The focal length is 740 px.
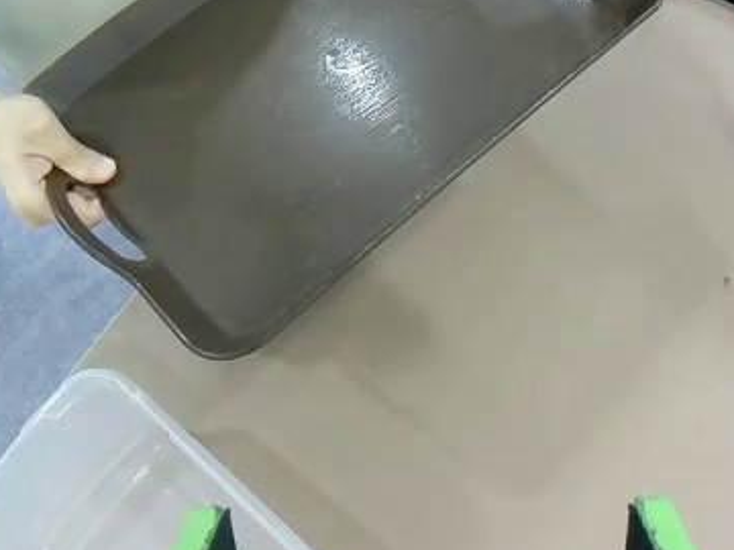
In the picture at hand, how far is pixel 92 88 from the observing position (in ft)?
1.80

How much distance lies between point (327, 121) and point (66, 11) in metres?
0.28

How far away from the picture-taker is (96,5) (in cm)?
58.7

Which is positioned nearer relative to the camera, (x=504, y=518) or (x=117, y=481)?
(x=504, y=518)

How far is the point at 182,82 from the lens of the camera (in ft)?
1.75

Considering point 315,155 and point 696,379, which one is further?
point 696,379

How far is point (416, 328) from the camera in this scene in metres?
0.57

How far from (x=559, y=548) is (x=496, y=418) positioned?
10.9 centimetres

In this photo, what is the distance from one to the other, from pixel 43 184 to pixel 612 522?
468 mm

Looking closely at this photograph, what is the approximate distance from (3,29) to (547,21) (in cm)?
46.6

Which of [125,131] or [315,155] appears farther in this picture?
[125,131]

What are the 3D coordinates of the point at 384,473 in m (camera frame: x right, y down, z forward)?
(0.012, 0.147, 0.534)

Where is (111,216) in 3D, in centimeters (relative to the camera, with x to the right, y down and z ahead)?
(-17.8, -4.1, 49.2)

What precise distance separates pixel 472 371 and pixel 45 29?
46.8 cm

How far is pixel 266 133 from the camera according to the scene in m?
0.50

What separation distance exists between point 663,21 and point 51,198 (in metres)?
0.58

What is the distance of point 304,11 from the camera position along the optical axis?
1.791 ft

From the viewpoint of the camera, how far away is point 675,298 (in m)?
0.56

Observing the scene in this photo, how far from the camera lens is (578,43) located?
1.594 ft

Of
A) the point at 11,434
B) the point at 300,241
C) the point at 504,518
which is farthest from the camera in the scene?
the point at 11,434

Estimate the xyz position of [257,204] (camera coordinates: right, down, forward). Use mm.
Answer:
(-71, -46, 477)

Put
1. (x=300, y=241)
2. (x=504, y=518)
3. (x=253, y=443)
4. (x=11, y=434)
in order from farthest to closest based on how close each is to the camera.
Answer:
(x=11, y=434) → (x=253, y=443) → (x=504, y=518) → (x=300, y=241)

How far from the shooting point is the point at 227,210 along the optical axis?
1.571ft
